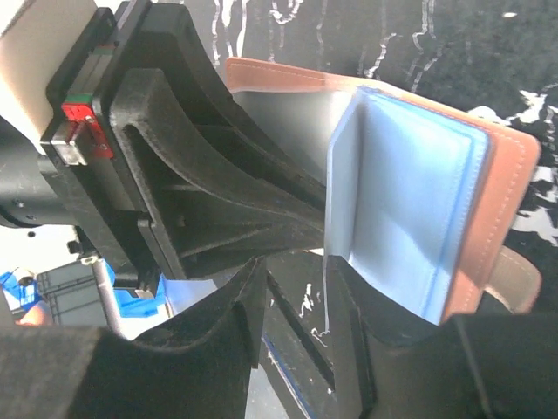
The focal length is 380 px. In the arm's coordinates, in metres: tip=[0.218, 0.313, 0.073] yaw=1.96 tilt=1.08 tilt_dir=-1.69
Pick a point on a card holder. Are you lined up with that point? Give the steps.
Card holder: pixel (406, 154)
Spot straight below the gripper: (386, 231)
Gap right in the image: about 0.007 m
Gap up in the image: about 0.038 m
Image right, in the arm's axes = (cos(yaw), sin(yaw)) = (cos(1.96), sin(1.96)) = (-0.379, 0.925)
Image up, in the arm's axes = (-sin(yaw), cos(yaw)) = (-0.925, -0.379)
Move = gap right * image right + gap up * image up = 0.007 * (-0.379, 0.925) + 0.038 * (-0.925, -0.379) = (-0.038, -0.008) m
Target = tip + move = (0.218, 0.313) + (-0.038, -0.008) = (0.180, 0.305) m
Length of the move = sqrt((-0.038)^2 + (-0.008)^2) = 0.039 m
Lined up (within 0.02 m)? 0.039 >= 0.02, so no
